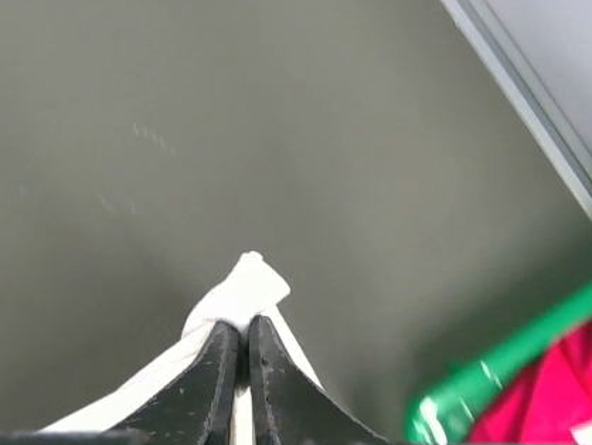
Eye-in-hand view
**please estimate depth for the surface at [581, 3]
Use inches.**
14.5 in

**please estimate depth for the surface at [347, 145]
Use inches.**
13.9 in

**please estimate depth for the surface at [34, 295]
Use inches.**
12.3 in

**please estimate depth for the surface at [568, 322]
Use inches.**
11.2 in

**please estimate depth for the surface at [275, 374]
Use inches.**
3.9 in

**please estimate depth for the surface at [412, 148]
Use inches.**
14.1 in

